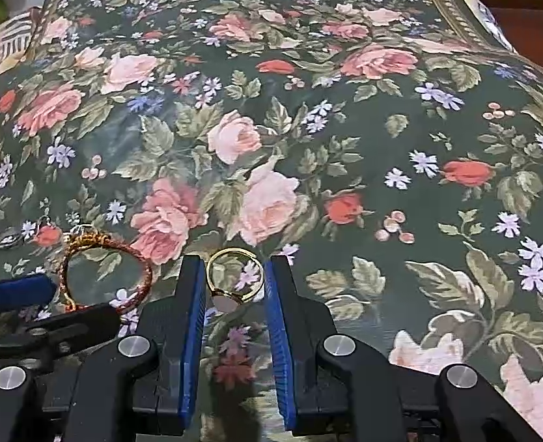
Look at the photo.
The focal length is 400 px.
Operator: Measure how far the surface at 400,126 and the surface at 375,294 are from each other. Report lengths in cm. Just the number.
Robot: 9.5
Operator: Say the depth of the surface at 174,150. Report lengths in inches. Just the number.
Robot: 10.0
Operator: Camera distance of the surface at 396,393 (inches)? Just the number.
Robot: 2.7
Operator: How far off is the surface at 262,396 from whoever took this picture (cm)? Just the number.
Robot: 12.0
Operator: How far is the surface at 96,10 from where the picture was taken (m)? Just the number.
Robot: 0.538
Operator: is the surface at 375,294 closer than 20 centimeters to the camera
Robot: yes
